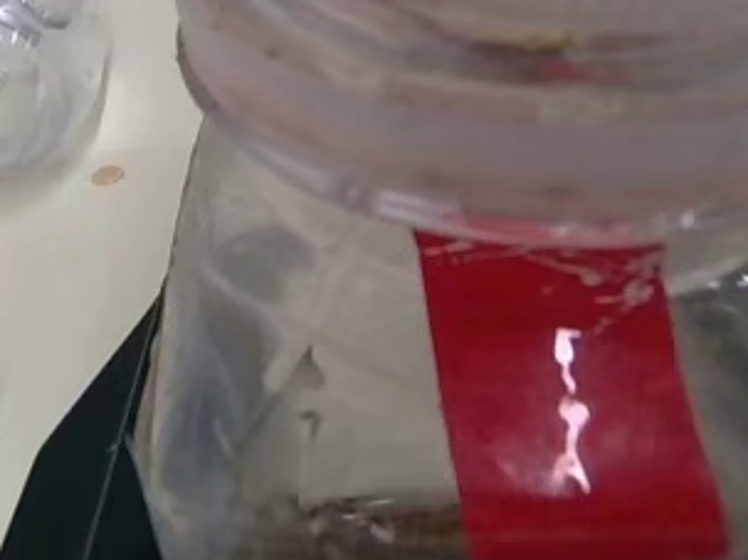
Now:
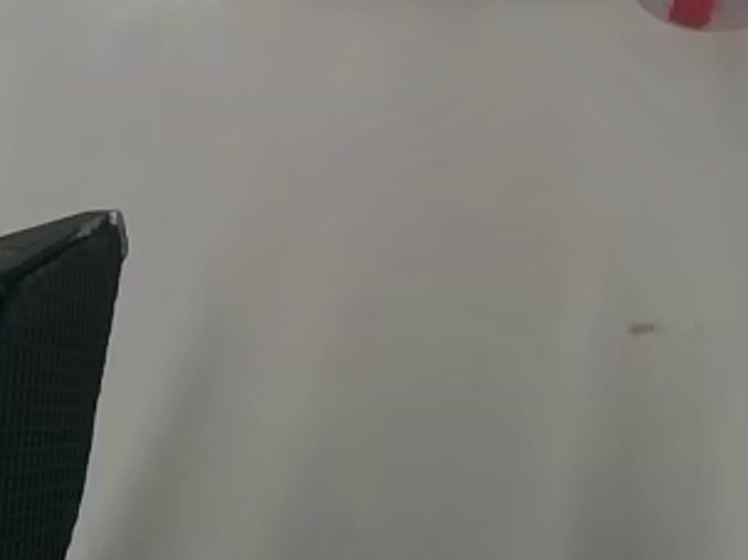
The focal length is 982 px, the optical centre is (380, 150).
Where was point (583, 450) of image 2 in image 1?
out of view
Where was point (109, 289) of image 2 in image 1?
on the gripper
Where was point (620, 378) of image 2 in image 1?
out of view
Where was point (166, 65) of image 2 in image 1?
out of view
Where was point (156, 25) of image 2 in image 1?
out of view
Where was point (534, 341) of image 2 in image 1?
out of view
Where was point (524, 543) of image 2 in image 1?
out of view
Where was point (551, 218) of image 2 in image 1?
out of view
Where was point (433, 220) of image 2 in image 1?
out of view
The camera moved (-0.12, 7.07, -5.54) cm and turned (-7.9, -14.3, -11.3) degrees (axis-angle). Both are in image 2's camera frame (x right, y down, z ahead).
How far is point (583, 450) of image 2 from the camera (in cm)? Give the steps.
In image 1: out of view, so can't triangulate
Depth by eye ≈ 18.3 cm
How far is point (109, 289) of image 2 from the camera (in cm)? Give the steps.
In image 1: it moves with the camera, so can't triangulate
Depth by eye ≈ 9.8 cm
